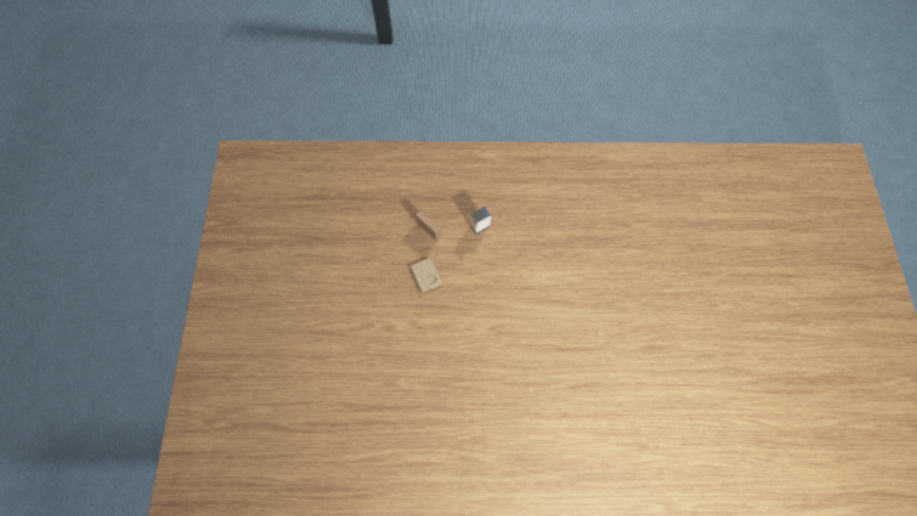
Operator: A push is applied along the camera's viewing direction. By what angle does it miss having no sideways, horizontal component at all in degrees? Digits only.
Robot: 21
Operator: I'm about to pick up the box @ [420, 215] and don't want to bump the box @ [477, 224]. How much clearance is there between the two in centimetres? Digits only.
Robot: 7
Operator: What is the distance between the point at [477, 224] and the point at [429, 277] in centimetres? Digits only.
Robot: 15
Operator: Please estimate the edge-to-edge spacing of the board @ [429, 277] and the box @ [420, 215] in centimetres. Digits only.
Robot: 4
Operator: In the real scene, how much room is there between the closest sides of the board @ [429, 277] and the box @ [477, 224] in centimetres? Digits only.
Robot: 11
